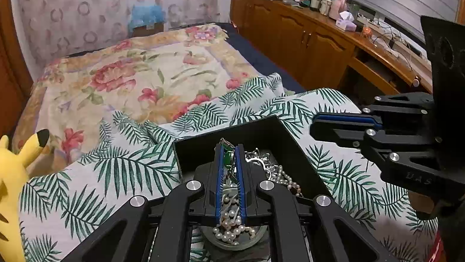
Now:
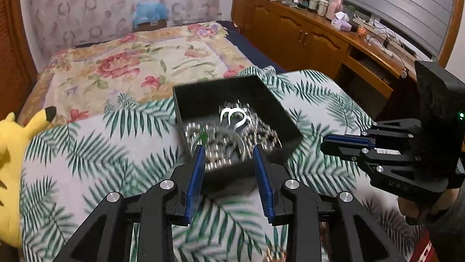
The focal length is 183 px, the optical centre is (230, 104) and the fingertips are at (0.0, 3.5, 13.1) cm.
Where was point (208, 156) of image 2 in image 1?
[223, 224]
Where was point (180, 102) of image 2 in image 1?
[180, 157]
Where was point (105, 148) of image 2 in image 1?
[102, 208]
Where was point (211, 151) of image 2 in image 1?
[226, 218]
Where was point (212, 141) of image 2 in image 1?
[226, 202]
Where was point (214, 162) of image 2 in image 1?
[230, 229]
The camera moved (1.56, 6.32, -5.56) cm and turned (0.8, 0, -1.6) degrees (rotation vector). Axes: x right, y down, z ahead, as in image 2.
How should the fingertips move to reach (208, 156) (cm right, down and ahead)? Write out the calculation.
In image 1: (223, 224)
Lens distortion: too large to triangulate
Depth by eye ≈ 21.2 cm
Right of the camera ≈ -2.6 cm
Down from the camera ≈ 6.3 cm
Offset = (right, down, depth) - fingertips = (-2.6, 6.3, 21.2) - (0.0, 3.5, 13.1) = (-2.6, 2.8, 8.1) cm
Is that point where the fingertips would close? no
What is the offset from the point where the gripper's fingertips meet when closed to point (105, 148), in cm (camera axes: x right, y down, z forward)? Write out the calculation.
In image 1: (102, 208)
Lens distortion: too large to triangulate
Depth by eye ≈ 20.8 cm
Right of the camera ≈ -17.4 cm
Down from the camera ≈ 6.1 cm
Offset = (right, down, depth) - fingertips = (-17.4, 6.1, 20.8) - (0.0, 3.5, 13.1) = (-17.4, 2.6, 7.7) cm
Is that point where the fingertips would close? no
